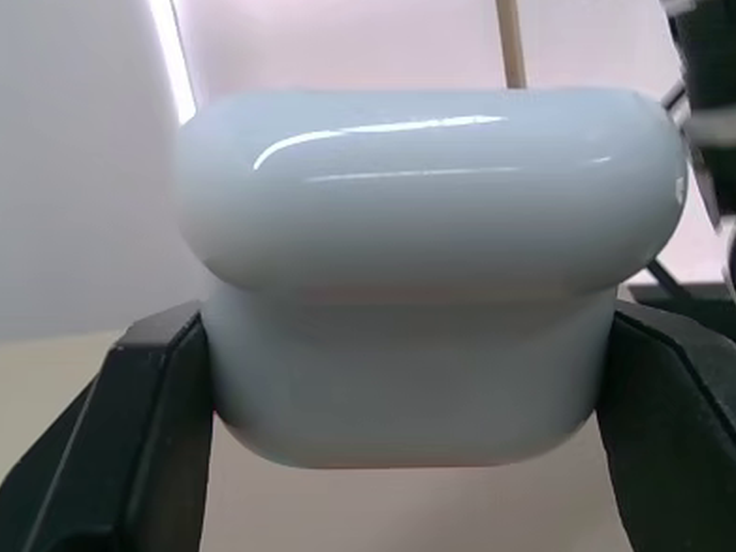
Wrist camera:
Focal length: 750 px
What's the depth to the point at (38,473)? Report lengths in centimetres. Looks like 6.3 cm.
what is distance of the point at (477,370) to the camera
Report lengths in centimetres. Around 8.6 cm.
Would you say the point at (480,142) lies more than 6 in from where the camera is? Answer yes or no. no
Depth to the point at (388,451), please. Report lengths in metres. Roughly 0.092 m.
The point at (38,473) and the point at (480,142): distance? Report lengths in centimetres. roughly 5.0 cm
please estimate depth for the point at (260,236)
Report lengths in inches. The camera is 2.7 in from the point at (260,236).
